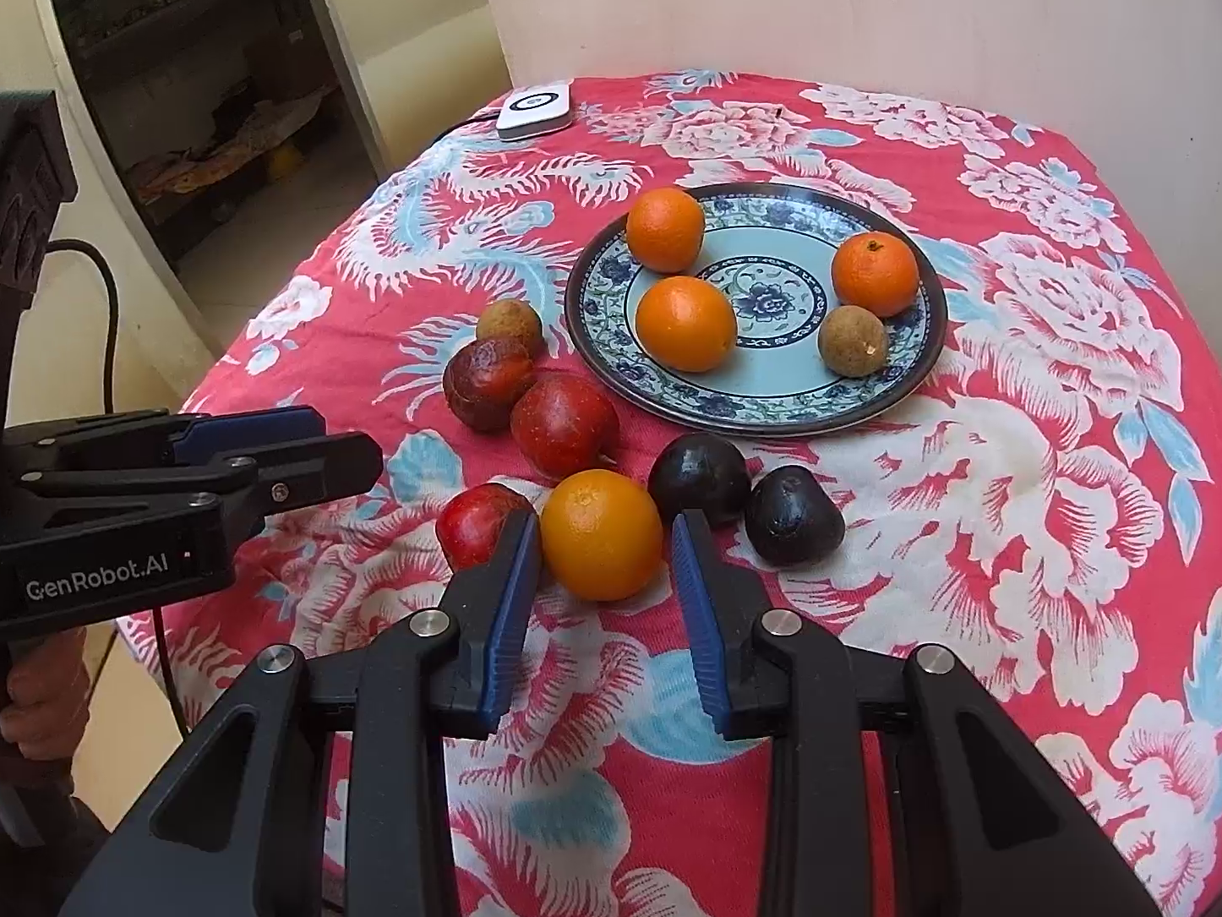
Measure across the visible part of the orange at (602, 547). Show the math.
True size ≈ 3.3 cm
Edges: (602, 469), (602, 601)
Apparent size = 601 - 469 = 132 px
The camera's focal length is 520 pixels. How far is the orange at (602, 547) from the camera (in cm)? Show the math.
Depth = focal length · true size / apparent size = 520 · 3.3 / 132 = 13.0 cm
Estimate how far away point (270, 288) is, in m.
1.509
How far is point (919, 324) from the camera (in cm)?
16.7
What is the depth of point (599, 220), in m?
0.265
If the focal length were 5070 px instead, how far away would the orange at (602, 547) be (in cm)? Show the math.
Depth = focal length · true size / apparent size = 5070 · 3.3 / 132 = 126.8 cm
